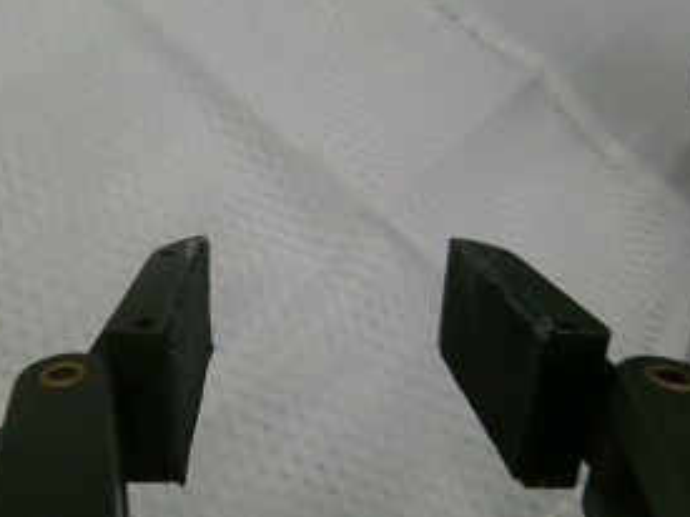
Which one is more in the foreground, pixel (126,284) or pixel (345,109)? pixel (126,284)
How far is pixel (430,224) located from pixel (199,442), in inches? 4.8 inches
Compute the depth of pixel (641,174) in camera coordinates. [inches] 11.3 inches
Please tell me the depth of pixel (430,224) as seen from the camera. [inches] 8.7 inches
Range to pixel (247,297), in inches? 7.1 inches
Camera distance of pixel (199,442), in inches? 6.1 inches
